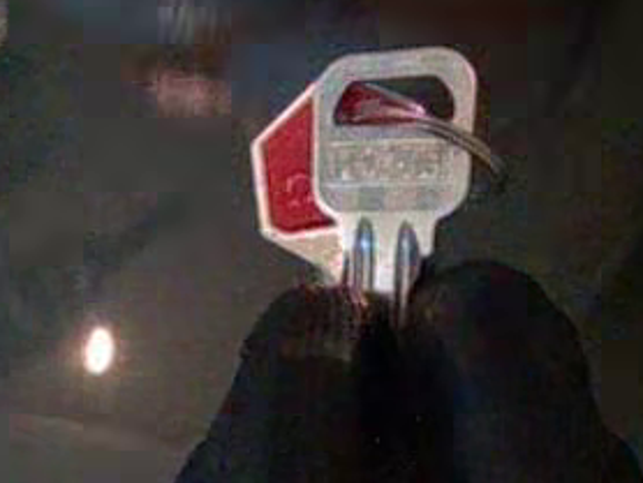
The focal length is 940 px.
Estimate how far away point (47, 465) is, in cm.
14.0
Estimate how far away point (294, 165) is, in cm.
10.4
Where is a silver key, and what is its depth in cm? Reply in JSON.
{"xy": [378, 172], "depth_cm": 10.0}
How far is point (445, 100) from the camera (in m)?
0.105
